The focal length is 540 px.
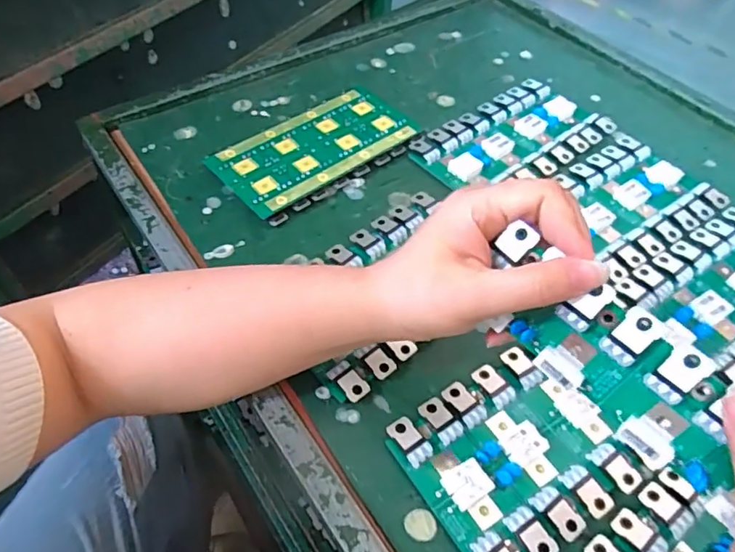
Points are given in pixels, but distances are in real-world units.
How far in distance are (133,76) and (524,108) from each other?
493 millimetres

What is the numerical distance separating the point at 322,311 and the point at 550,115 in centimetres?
35.8

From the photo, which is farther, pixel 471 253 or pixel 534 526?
pixel 534 526

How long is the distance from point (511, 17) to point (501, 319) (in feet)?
1.762

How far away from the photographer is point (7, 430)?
0.261 m

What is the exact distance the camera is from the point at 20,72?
53.5 centimetres

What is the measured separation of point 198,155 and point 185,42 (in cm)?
32.5

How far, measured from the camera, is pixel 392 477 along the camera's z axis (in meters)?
0.316

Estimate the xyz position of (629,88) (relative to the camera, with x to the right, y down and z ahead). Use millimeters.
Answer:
(274, -196, 587)

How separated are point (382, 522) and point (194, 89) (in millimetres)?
438

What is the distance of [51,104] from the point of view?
1.990ft

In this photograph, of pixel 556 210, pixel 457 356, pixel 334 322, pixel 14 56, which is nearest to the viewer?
pixel 556 210

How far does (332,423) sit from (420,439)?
0.179 feet

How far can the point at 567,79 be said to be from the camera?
59.4cm

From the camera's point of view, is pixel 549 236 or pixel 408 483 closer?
pixel 549 236

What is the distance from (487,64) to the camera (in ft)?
1.984

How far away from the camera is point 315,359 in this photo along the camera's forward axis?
312 mm

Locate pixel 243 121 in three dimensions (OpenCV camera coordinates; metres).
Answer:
(-0.122, -0.151, 0.523)

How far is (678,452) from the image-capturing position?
0.256m

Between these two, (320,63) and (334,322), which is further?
(320,63)

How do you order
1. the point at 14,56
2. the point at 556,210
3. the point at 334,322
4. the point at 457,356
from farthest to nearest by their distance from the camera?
the point at 14,56 > the point at 457,356 > the point at 334,322 > the point at 556,210

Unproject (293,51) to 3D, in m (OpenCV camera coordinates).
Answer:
(-0.080, -0.242, 0.579)

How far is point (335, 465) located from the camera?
31.4cm
